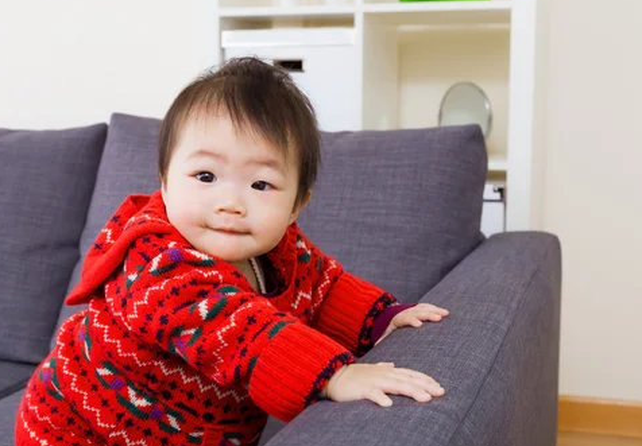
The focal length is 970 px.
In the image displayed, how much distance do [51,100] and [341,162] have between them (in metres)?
1.28

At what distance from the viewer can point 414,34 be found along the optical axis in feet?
7.86

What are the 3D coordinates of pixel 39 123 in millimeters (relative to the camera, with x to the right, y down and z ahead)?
(-767, -272, 2637)

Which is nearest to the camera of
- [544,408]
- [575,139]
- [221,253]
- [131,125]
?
[221,253]

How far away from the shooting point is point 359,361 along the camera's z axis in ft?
3.15

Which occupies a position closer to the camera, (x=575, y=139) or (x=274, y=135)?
(x=274, y=135)

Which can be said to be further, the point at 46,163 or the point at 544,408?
the point at 46,163

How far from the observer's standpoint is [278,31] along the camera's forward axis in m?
2.07

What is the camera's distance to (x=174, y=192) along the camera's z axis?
103 cm

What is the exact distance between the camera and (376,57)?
7.14ft

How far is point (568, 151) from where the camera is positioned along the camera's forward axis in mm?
2391

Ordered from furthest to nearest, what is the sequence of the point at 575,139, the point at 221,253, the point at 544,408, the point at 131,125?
the point at 575,139 → the point at 131,125 → the point at 544,408 → the point at 221,253

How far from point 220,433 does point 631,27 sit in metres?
1.69

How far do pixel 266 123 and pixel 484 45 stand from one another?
1473 mm

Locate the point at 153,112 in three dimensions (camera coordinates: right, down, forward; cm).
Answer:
(-44, -29, 255)

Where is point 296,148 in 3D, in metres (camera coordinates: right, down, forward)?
(-0.03, -0.08, 1.05)

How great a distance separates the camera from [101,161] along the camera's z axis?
183 centimetres

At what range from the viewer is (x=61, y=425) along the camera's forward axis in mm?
1054

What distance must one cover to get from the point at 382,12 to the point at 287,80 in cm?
101

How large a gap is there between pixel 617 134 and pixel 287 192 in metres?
1.53

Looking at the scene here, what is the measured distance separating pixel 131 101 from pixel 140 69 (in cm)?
9

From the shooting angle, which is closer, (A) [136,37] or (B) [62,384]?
(B) [62,384]

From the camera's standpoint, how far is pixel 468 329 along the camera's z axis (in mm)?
1049
